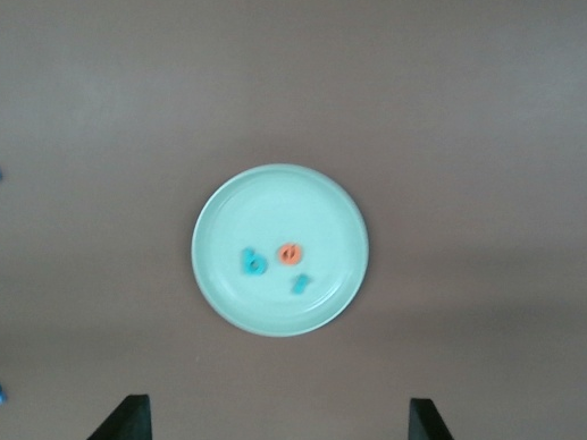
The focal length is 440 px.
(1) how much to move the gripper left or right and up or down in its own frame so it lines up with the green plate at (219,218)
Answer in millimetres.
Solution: 92 mm to the left, 54 mm up
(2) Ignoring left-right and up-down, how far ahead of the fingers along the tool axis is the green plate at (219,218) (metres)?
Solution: 0.348 m
